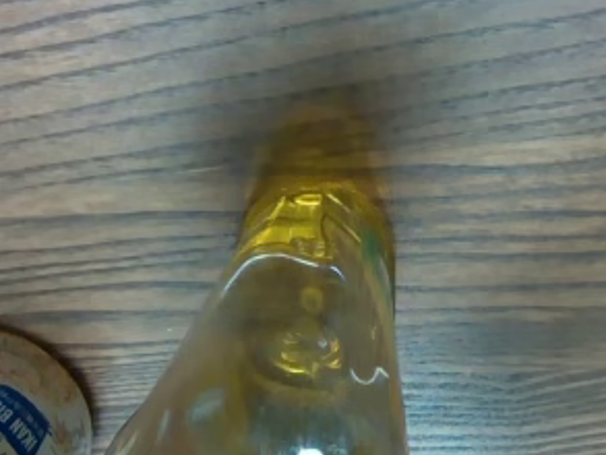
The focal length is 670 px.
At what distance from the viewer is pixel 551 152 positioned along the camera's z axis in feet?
0.603

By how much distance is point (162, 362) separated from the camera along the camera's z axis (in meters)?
0.213

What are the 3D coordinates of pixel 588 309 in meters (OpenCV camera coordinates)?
(0.086, 0.025, 0.195)

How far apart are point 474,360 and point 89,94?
0.136 m

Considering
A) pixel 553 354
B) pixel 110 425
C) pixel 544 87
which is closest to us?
pixel 544 87

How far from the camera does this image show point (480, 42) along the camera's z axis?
0.178 meters

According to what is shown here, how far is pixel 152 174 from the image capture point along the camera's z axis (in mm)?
196

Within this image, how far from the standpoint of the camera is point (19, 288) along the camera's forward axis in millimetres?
210

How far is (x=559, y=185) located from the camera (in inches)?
7.33

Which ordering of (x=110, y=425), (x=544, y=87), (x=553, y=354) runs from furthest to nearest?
(x=110, y=425) > (x=553, y=354) > (x=544, y=87)

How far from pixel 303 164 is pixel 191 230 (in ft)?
0.126

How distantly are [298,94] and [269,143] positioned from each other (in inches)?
0.62

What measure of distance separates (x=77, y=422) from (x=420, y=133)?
0.134 m

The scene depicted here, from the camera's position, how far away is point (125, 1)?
184mm

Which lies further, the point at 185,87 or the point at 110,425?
the point at 110,425

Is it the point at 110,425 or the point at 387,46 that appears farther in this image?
the point at 110,425

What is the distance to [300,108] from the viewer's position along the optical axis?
0.614 feet

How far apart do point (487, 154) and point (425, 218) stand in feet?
0.082

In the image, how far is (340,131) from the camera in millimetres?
188

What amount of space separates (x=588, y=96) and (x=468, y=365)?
0.282 feet

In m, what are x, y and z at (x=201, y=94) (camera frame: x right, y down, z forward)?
(-0.027, -0.036, 0.189)

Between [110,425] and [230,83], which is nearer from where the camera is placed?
[230,83]

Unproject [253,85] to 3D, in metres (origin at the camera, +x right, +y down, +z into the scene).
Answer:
(-0.013, -0.038, 0.187)
